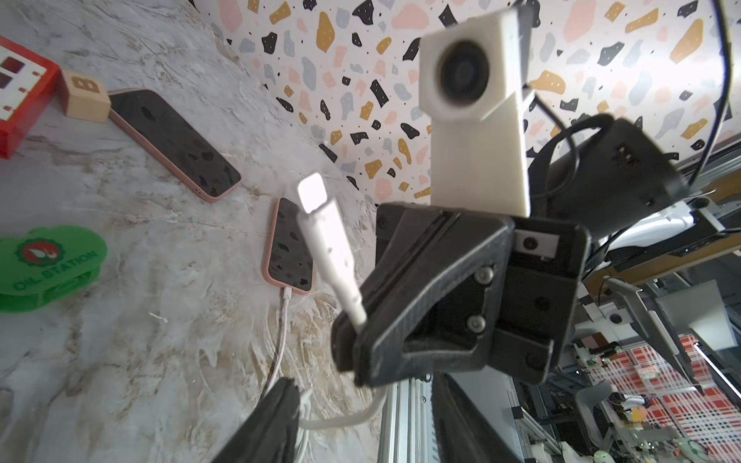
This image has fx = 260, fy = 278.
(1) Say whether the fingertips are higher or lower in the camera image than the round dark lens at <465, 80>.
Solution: Lower.
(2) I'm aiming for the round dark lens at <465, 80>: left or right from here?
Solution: Right.
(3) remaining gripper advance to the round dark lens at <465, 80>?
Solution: Roughly 61 millimetres.
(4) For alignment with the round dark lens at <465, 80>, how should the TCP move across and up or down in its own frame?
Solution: Right by 41 millimetres, up by 95 millimetres.
